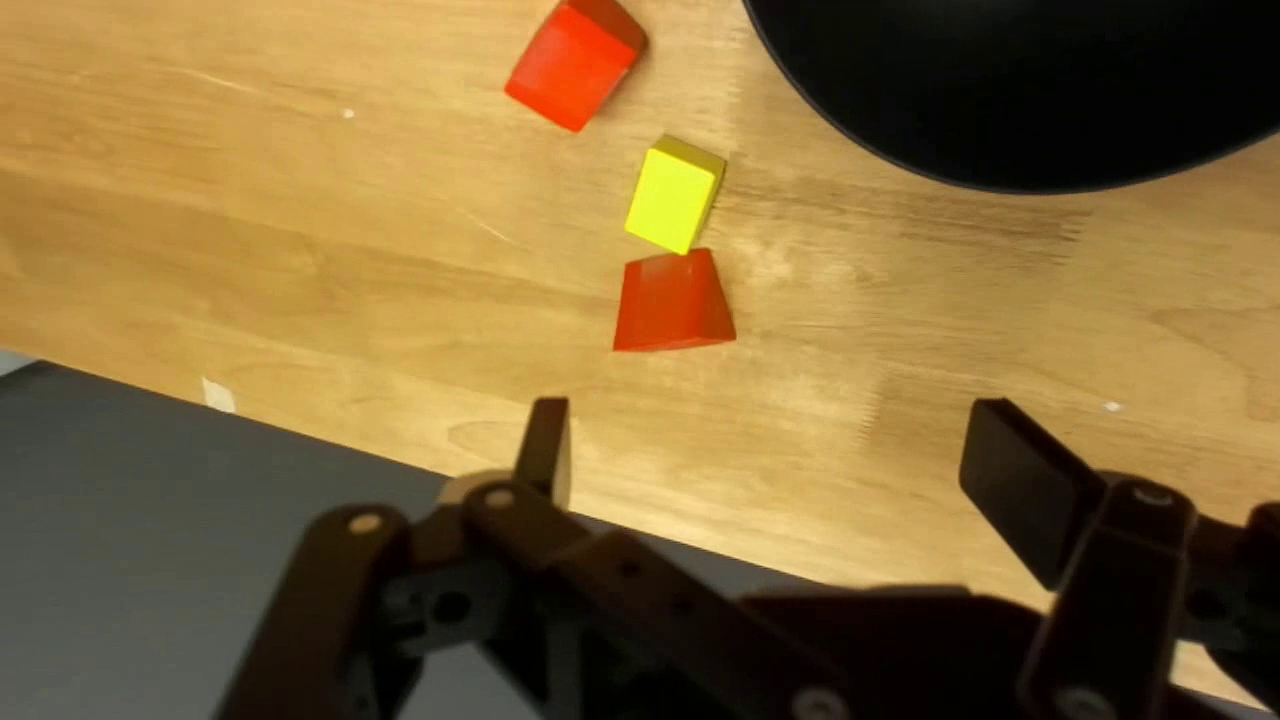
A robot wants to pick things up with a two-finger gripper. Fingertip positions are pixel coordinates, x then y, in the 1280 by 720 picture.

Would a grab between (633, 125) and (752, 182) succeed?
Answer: Yes

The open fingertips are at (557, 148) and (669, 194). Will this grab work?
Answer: No

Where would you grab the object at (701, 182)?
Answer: [[622, 166], [737, 214]]

